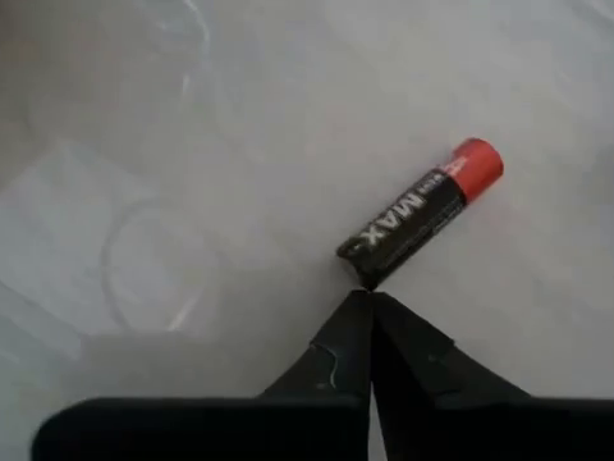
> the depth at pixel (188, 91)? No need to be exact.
Approximately 12 cm.
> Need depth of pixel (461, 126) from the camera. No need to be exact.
Depth: 12 cm.
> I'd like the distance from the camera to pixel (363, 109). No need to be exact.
Around 12 cm.
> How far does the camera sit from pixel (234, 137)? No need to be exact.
Estimated at 12 cm.
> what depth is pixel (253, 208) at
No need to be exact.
That's 12 cm.
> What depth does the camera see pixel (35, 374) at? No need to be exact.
I'd say 11 cm.
